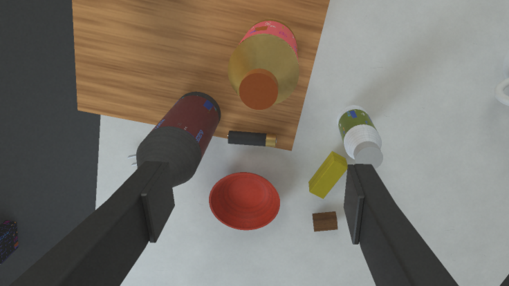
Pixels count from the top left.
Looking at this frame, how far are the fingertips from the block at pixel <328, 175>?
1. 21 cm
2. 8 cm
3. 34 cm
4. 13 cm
3. 34 cm
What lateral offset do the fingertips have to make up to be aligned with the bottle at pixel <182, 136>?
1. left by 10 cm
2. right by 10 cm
1. left by 10 cm
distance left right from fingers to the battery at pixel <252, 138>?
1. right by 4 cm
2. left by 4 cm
2. left by 4 cm
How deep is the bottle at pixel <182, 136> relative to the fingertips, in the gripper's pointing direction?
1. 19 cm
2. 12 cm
1. 19 cm
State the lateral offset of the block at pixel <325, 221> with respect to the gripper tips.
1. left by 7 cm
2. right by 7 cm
2. right by 7 cm
